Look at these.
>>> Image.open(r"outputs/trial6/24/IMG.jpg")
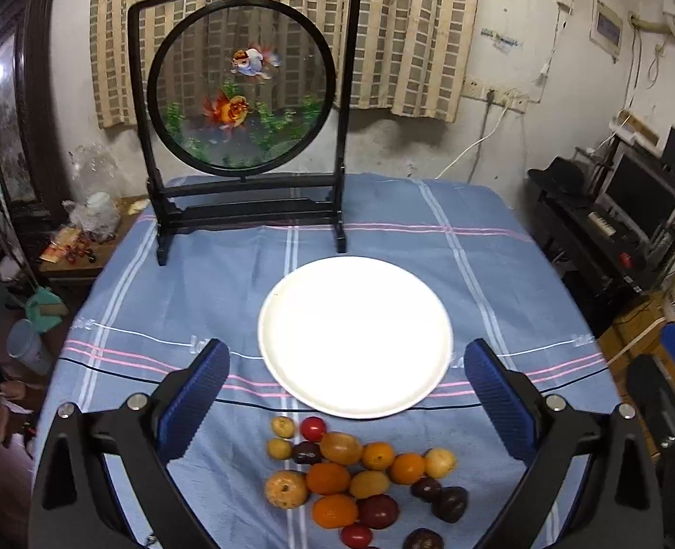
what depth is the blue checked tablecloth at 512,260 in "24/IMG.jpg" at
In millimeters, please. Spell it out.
Five hundred fifteen millimetres

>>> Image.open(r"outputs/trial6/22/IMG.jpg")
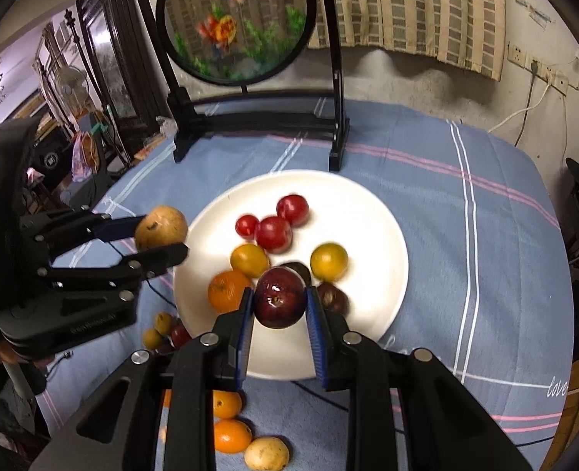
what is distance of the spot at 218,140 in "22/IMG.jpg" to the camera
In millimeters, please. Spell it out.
Four hundred seventy-five millimetres

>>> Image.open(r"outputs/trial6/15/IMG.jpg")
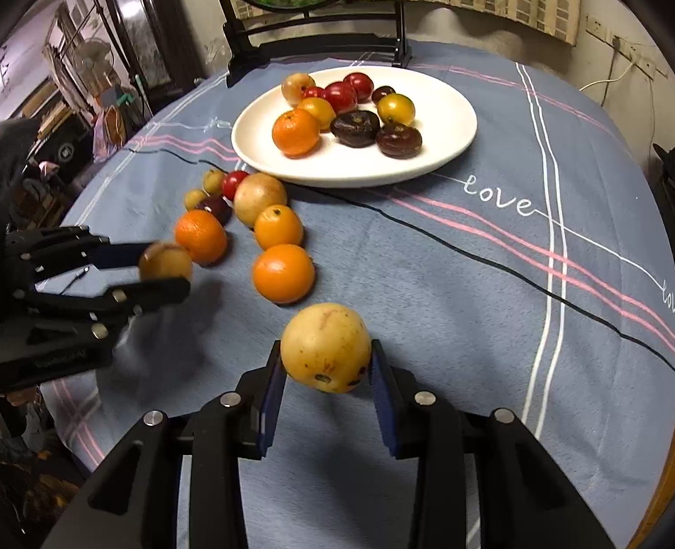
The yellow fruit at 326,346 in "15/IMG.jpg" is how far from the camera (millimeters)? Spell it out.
Ninety-six millimetres

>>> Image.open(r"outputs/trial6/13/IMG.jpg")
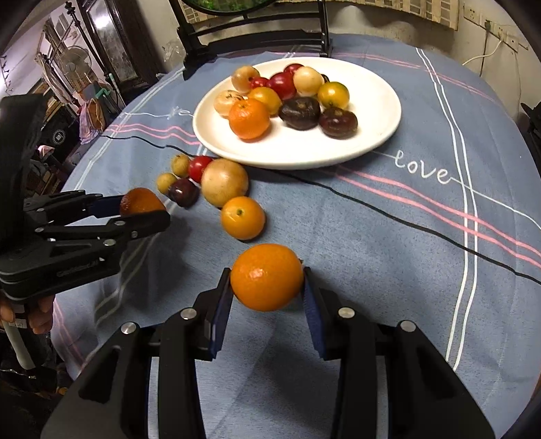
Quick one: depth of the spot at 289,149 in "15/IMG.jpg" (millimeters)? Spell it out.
Two hundred thirty millimetres

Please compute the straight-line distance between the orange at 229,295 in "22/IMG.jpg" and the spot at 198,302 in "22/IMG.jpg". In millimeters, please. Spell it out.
Fifty-five millimetres

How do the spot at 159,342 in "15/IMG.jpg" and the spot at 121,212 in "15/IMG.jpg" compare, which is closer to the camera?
The spot at 159,342 in "15/IMG.jpg"

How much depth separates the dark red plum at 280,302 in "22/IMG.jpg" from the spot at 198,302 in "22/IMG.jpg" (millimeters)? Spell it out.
One hundred thirty-four millimetres

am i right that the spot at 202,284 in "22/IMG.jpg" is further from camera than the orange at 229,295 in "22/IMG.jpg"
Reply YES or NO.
YES

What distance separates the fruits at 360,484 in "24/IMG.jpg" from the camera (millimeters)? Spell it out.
Two hundred forty-two millimetres

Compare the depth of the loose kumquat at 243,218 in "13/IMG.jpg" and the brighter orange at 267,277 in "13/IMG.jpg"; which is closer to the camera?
The brighter orange

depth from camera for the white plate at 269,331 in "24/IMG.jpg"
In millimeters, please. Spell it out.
Three hundred seventy-four millimetres

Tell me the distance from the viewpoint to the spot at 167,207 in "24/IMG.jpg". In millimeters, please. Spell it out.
Four hundred eighty-nine millimetres

